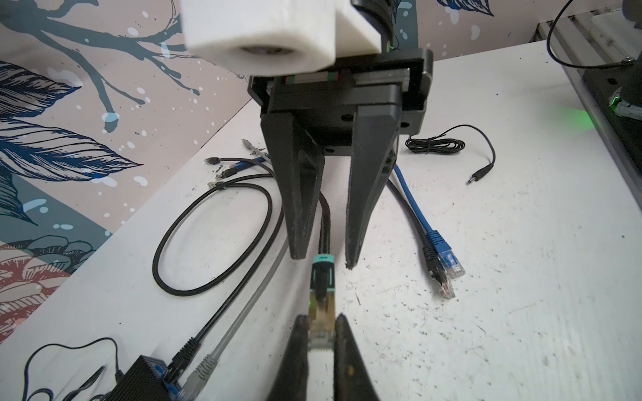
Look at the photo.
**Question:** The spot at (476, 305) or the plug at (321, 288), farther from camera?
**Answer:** The spot at (476, 305) is deeper.

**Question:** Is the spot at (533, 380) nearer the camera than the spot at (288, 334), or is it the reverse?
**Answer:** The spot at (533, 380) is in front.

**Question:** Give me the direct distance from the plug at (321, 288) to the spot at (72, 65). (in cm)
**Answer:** Best guess: 62.3 centimeters.

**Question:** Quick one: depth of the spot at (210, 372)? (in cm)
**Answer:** Somewhere near 20.0 centimeters.

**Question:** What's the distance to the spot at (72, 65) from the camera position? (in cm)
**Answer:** Around 41.9 centimeters.

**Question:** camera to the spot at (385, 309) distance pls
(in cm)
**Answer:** Roughly 19.7 centimeters.

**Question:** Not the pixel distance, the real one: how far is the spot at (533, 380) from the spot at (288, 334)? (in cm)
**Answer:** roughly 17.8 centimeters

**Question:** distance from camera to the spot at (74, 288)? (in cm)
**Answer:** About 36.6 centimeters from the camera.

